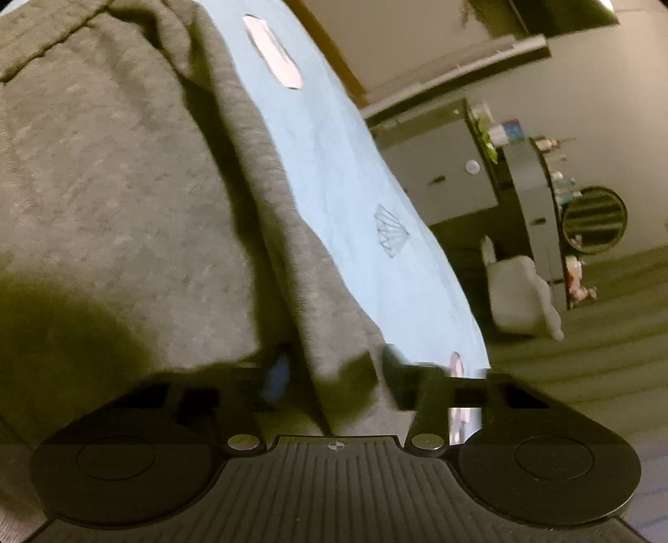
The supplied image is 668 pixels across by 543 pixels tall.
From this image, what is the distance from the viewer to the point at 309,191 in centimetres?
21.1

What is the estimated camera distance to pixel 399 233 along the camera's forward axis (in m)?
0.32

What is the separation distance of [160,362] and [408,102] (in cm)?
135.9

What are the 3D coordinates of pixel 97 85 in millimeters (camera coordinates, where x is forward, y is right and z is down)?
(85, -101, -82)

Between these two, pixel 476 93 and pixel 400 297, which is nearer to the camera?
pixel 400 297

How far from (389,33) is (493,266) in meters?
1.18

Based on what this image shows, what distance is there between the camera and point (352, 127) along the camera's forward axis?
0.29 metres

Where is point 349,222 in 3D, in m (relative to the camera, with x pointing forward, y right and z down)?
(0.249, 0.012, -0.044)

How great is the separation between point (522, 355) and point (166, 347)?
1669 millimetres

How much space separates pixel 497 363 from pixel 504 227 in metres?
0.70

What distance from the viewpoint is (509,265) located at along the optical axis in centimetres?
117.1

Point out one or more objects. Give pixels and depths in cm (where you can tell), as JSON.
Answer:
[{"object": "pale upholstered chair", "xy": [522, 297], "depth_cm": 114.2}, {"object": "round mirror", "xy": [595, 219]}, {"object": "light-blue bed sheet", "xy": [342, 176], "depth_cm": 25.2}]

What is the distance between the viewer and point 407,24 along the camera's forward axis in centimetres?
107.2

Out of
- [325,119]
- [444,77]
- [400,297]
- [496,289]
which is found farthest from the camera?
[496,289]

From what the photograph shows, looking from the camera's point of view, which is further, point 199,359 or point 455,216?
point 455,216

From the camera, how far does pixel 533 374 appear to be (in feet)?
4.12

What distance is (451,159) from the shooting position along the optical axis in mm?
1100

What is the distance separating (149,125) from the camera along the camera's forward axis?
0.347 ft
